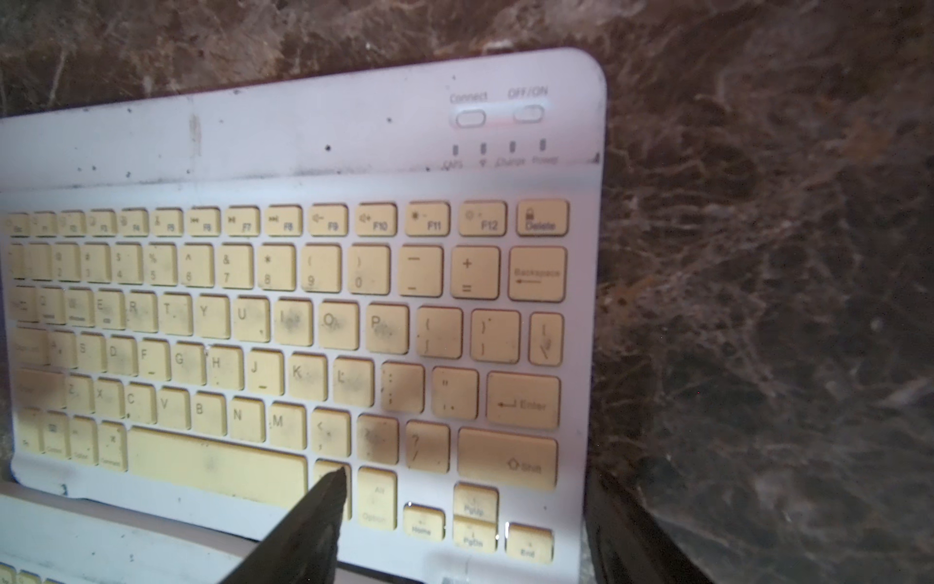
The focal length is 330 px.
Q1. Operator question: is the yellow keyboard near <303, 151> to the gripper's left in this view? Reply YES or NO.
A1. YES.

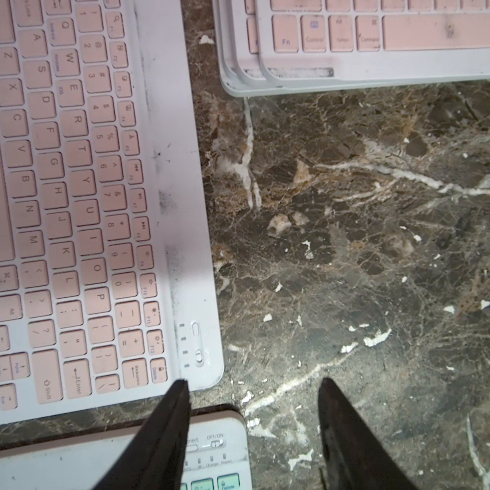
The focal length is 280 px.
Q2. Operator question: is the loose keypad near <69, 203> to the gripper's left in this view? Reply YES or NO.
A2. YES.

